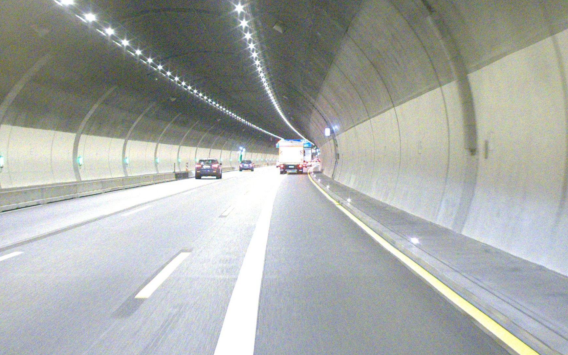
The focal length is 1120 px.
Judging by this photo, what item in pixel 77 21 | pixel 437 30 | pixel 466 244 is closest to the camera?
pixel 466 244

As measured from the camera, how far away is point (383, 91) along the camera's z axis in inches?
1504

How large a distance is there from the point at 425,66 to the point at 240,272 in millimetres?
12913

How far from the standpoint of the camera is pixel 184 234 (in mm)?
22165

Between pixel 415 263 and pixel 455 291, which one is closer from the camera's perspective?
pixel 455 291

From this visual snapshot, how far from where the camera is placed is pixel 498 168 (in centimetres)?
1966

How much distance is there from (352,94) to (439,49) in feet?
90.5

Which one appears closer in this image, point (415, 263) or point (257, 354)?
point (257, 354)

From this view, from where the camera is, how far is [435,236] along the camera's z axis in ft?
67.0

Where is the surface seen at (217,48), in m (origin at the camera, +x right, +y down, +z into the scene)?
(-4.07, -7.85, 68.97)

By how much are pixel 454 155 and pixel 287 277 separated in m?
11.2

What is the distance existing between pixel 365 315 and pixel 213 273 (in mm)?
4297

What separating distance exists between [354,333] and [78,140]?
198 ft

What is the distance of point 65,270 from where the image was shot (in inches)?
602

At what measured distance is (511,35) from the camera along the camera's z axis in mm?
16977

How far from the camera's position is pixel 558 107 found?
15228mm

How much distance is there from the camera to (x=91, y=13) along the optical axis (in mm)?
46788

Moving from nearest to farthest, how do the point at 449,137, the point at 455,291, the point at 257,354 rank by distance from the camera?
the point at 257,354 < the point at 455,291 < the point at 449,137

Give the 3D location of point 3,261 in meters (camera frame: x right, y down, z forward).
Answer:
(-4.08, 1.21, 16.33)

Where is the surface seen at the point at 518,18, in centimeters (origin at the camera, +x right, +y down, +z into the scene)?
(339, -228, 1622)

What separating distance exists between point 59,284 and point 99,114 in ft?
193

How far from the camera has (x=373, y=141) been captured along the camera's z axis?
49.8 m

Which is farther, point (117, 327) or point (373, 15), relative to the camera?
point (373, 15)
